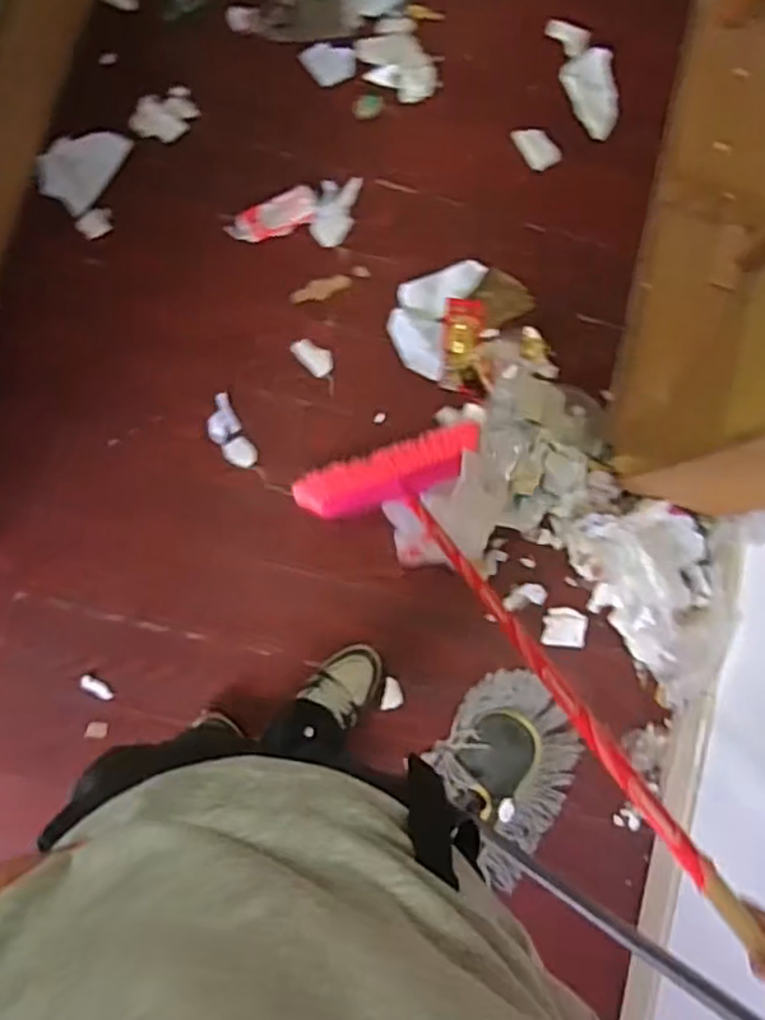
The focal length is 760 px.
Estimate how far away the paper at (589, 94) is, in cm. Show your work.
Opposite edges: (588, 48), (601, 142)
True size ≈ 18.8 cm
Apparent size = √((601 - 588)² + (142 - 48)²) = 95 px
Depth = focal length · true size / apparent size = 760 · 18.8 / 95 = 150.4 cm
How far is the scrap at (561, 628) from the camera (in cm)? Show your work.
Opposite edges: (542, 629), (587, 629)
True size ≈ 8.2 cm
Apparent size = 587 - 542 = 45 px
Depth = focal length · true size / apparent size = 760 · 8.2 / 45 = 138.5 cm
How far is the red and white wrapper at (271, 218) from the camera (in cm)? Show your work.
Opposite edges: (231, 237), (317, 197)
True size ≈ 17.7 cm
Apparent size = √((317 - 231)² + (237 - 197)²) = 95 px
Depth = focal length · true size / apparent size = 760 · 17.7 / 95 = 141.6 cm
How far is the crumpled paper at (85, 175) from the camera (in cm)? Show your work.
Opposite edges: (129, 139), (72, 217)
True size ≈ 17.5 cm
Apparent size = √((129 - 72)² + (217 - 139)²) = 97 px
Depth = focal length · true size / apparent size = 760 · 17.5 / 97 = 137.1 cm
